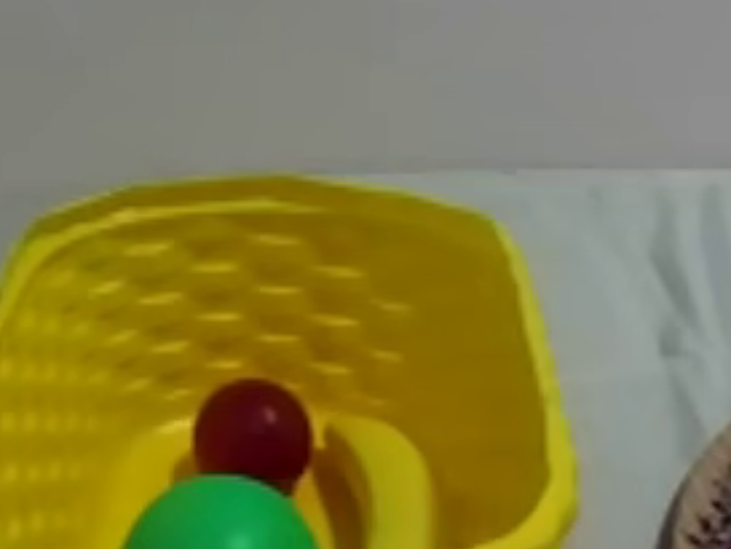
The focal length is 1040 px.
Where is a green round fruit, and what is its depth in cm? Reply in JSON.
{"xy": [215, 542], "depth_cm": 29.5}
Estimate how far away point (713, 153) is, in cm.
62.1
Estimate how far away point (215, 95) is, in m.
0.651
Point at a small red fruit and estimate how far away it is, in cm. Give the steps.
Location: (255, 424)
Endpoints: (195, 418), (311, 443)
Size in pixels = √((311 − 195)² + (443 − 418)²) = 119 px
True size ≈ 4.6 cm
Distance = focal length × true size / size in pixels = 1040 × 4.6 / 119 = 40.2 cm
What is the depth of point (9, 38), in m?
0.642
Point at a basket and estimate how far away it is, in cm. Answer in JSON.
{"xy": [14, 381], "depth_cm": 36.8}
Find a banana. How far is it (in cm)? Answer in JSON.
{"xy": [389, 494], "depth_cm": 38.7}
